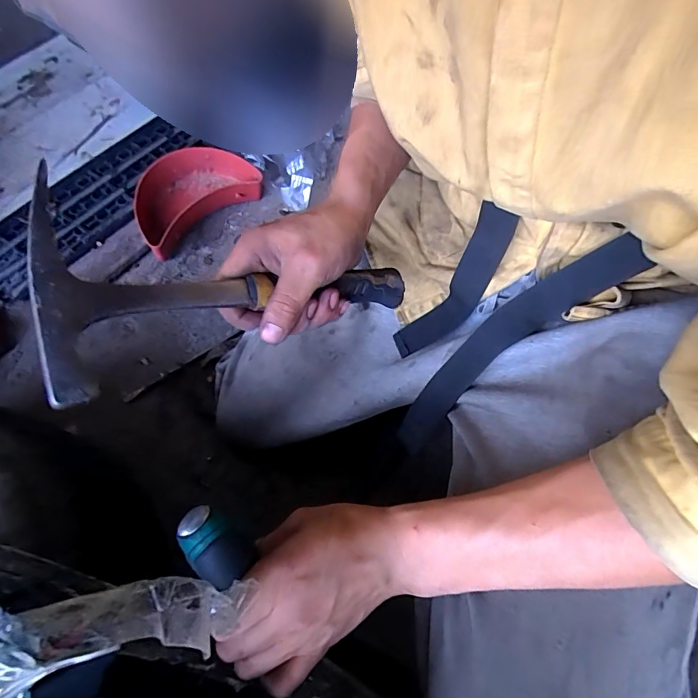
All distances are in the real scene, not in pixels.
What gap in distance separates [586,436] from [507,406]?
2.54 inches

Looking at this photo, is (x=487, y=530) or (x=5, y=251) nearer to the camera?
(x=487, y=530)

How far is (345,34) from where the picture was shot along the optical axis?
88.6 centimetres

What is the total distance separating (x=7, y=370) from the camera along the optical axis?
0.704m

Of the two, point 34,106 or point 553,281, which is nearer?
point 553,281

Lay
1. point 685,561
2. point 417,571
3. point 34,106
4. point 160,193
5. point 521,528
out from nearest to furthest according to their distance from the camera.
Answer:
point 685,561
point 521,528
point 417,571
point 160,193
point 34,106

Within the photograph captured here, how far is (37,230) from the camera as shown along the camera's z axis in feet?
0.720

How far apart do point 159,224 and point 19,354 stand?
328mm

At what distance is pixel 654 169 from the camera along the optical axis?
0.184 meters

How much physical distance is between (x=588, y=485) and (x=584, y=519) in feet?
0.062

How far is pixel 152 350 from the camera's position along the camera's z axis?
73.3cm

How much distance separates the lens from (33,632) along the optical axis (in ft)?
0.438

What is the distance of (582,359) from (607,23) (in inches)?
8.80

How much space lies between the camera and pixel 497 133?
226mm

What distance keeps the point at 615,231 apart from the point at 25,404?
2.730ft

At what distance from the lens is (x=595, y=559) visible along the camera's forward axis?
0.216 m

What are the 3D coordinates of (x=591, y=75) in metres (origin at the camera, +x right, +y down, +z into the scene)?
(0.102, -0.115, 0.177)

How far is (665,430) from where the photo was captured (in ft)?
0.716

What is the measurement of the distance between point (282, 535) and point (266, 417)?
0.257m

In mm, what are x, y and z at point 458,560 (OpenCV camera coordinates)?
(65, 126, 250)

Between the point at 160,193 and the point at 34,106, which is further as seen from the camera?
the point at 34,106

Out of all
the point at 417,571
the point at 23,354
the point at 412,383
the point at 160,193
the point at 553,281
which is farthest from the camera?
the point at 160,193

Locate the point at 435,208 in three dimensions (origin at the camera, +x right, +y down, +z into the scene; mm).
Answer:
(85, -138, 412)
